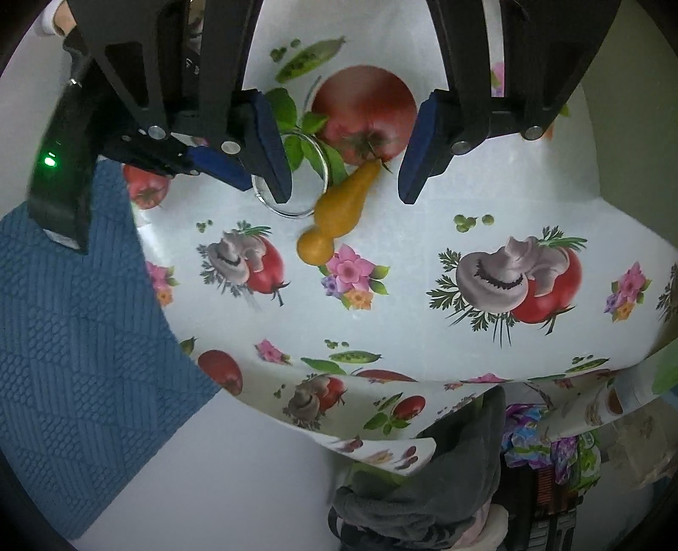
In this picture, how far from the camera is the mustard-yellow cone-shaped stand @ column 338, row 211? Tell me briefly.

About 6.2in.

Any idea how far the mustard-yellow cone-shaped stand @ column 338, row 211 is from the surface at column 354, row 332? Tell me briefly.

4.7in or so.

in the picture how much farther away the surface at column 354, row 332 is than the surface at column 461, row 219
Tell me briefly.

3.1in, approximately.

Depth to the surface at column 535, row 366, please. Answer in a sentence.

It's roughly 7.0in from the lens.

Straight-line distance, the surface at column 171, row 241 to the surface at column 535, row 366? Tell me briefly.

Roughly 15.4in.

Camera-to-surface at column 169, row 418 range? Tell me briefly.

Depth: 9.3in.

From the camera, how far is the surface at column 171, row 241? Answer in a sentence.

The camera is 9.8in from the surface at column 171, row 241.

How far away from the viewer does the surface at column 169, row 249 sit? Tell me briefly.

9.8in.

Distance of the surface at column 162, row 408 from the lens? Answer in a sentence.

It's roughly 9.2in from the lens.

